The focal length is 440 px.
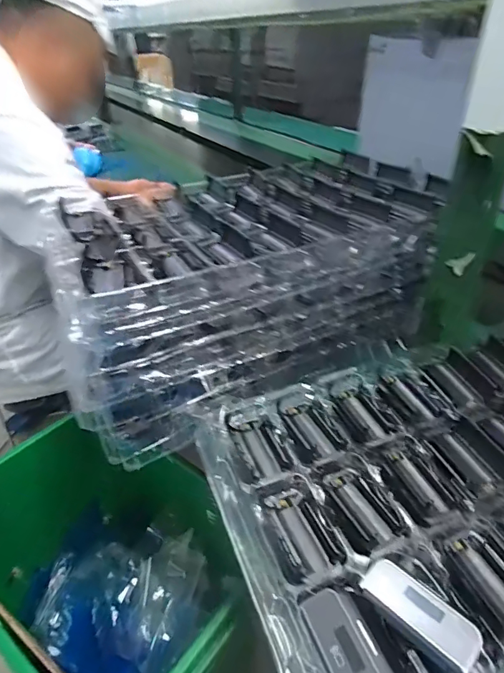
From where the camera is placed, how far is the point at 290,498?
1.273ft

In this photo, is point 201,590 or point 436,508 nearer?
point 436,508

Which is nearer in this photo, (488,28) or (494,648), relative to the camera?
(494,648)

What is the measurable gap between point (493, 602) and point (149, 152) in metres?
2.203

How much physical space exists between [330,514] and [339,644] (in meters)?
0.104

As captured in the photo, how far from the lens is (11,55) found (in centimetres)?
78.7

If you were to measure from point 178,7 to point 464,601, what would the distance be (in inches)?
55.62

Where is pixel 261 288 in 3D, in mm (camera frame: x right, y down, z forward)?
(10, -51, 465)

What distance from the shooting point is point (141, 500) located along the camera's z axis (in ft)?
3.248

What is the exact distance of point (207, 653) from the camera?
484 millimetres

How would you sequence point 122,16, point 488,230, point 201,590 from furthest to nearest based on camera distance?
point 122,16
point 201,590
point 488,230

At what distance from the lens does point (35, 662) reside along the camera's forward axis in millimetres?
485

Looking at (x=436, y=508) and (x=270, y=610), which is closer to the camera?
(x=270, y=610)

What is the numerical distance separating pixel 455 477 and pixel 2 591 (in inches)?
30.71

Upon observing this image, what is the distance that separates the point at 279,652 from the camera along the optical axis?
0.298 metres

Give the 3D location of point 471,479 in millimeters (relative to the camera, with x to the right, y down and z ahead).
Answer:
(198, 129, 396)

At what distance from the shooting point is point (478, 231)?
478mm

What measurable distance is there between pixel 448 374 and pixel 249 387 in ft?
0.772

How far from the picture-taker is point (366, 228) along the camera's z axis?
505mm

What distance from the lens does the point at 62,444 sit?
0.806 meters

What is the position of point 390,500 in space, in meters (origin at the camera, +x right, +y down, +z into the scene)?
(0.122, 0.144, 0.388)

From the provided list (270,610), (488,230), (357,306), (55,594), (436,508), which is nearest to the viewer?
(270,610)

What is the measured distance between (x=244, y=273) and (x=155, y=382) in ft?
0.518
